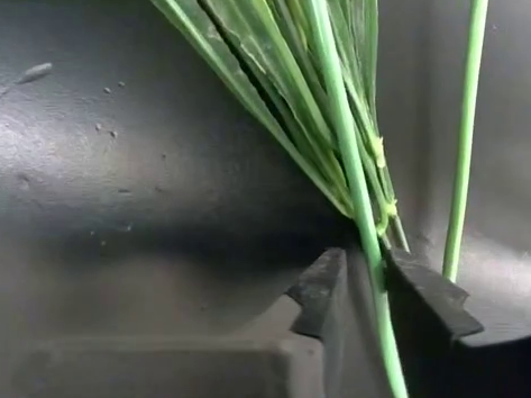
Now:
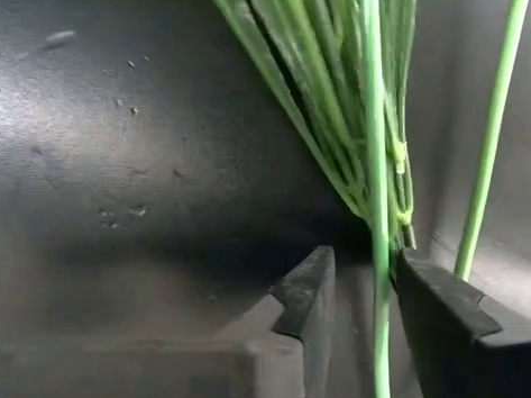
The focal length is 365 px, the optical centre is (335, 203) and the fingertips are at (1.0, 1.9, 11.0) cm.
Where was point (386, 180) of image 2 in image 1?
[364, 180]
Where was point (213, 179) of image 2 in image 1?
[195, 192]
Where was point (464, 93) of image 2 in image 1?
[434, 96]
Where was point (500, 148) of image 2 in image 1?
[475, 147]
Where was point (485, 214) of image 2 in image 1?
[467, 211]
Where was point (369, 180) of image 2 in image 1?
[345, 183]
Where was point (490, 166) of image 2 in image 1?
[467, 167]
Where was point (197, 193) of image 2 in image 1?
[180, 207]
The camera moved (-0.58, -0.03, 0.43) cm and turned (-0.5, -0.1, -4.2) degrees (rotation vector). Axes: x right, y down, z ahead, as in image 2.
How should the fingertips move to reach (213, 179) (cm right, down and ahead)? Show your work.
In image 1: (195, 192)
Lens distortion: small
Corrected for the turn = (195, 192) rotated by (0.5, 0.1, 4.2) degrees = (197, 179)
Parallax in x = 197 - 213 = -16 px
Pixels from centre = 197 - 335 = -138 px
Depth = (focal length * move right - pixels from centre * move ahead) / parallax = (365 * (-0.58) - (-138) * 0.43) / (-16) = (-211.7 - (-59.34)) / (-16) = -152.36 / (-16) = 9.5 cm
Right of the camera = (x - centre x) * depth / focal length = (213 - 335) * 9.5 / 365 = -3.2 cm
Down from the camera = (y - centre y) * depth / focal length = (179 - 203) * 9.5 / 365 = -0.6 cm
Offset = (right, down, depth) - fingertips = (-3.2, -0.6, 9.5) - (1.0, 1.9, 11.0) = (-4.2, -2.5, -1.5) cm
Is that point where the fingertips would close? no
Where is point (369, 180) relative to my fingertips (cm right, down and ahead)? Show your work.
In image 1: (345, 183)
Lens distortion: small
Corrected for the turn = (345, 183) rotated by (0.5, 0.1, 4.2) degrees = (347, 181)
Parallax in x = 347 - 369 = -22 px
Pixels from centre = 347 - 335 = 12 px
Depth = (focal length * move right - pixels from centre * move ahead) / parallax = (365 * (-0.58) - 12 * 0.43) / (-22) = (-211.7 - 5.16) / (-22) = -216.86 / (-22) = 9.9 cm
Right of the camera = (x - centre x) * depth / focal length = (369 - 335) * 9.9 / 365 = 0.9 cm
Down from the camera = (y - centre y) * depth / focal length = (180 - 203) * 9.9 / 365 = -0.6 cm
Offset = (right, down, depth) - fingertips = (0.9, -0.6, 9.9) - (1.0, 1.9, 11.0) = (-0.1, -2.5, -1.1) cm
Is that point where the fingertips would close? no
